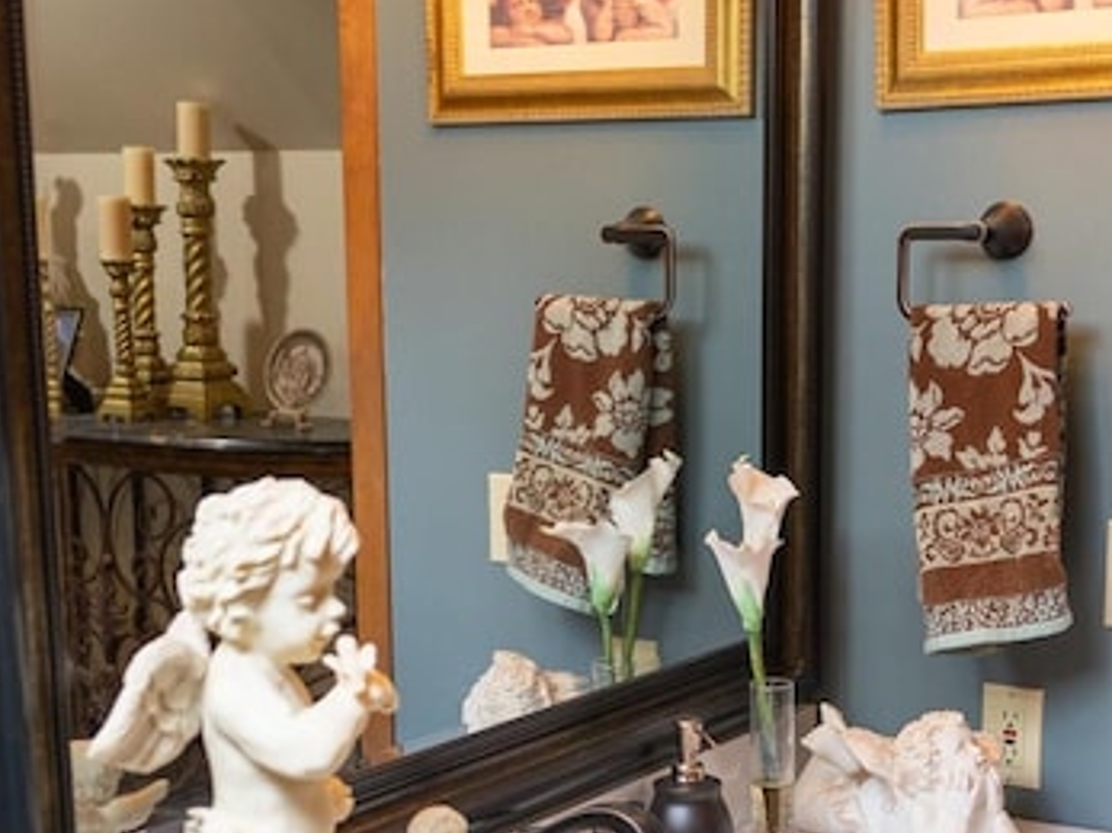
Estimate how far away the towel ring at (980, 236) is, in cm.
214.6
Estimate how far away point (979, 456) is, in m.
2.078
